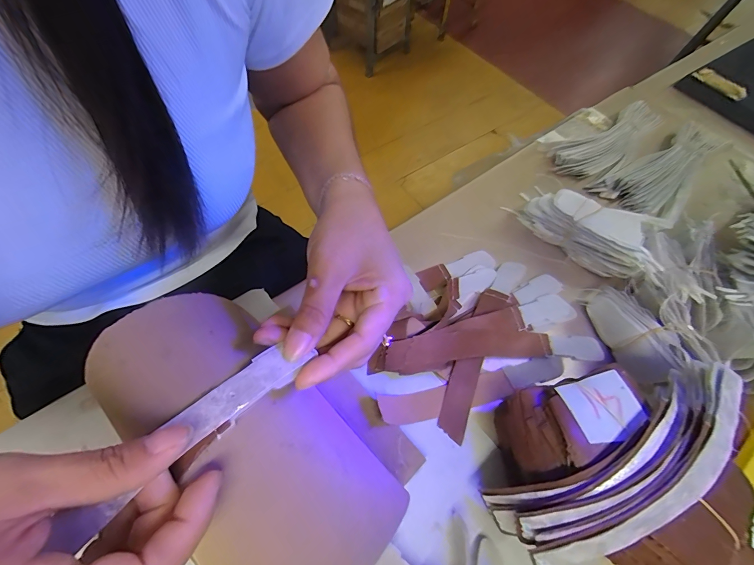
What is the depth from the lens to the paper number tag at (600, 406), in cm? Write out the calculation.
Opposite edges: (586, 377), (626, 438)
Real span parallel to the image plane ≈ 5.0 cm
Span in pixels = sqrt((626 - 586)^2 + (438 - 377)^2) = 73 px
Focal length ≈ 350 px
Distance = focal length * real span / span in pixels = 350 * 5.0 / 73 = 24.0 cm
